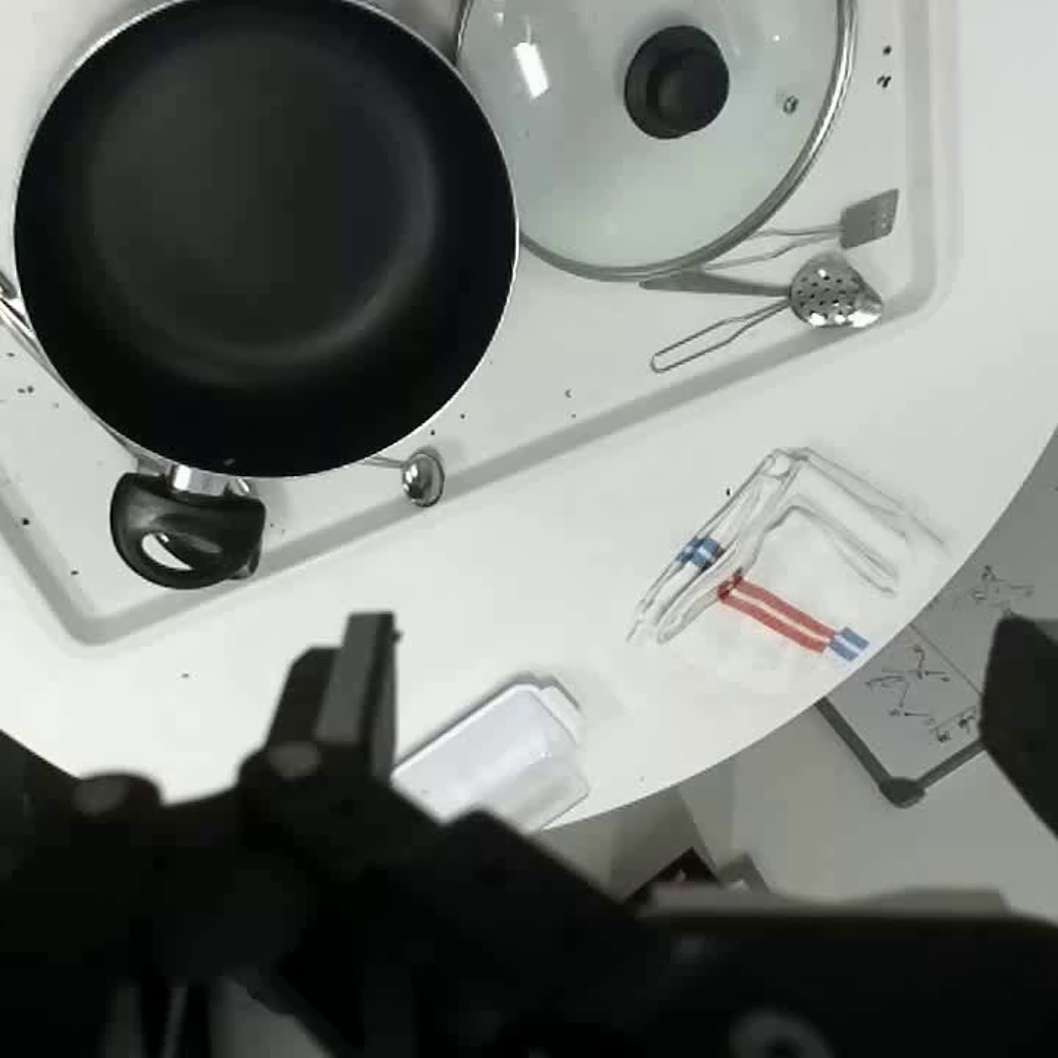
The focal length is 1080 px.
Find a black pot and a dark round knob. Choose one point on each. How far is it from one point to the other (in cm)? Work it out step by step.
Black pot: pixel (263, 222), depth ≈ 61.8 cm
Dark round knob: pixel (675, 75), depth ≈ 59.7 cm
Gap across the image ≈ 24.4 cm
Depth gap = 61.8 − 59.7 = 2.1 cm
Distance = √(gap across the image² + depth gap²) = √(24.4² + 2.1²) = 24.5 cm
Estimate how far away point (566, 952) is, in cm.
8.3
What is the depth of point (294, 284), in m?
0.641
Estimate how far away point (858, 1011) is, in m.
0.084
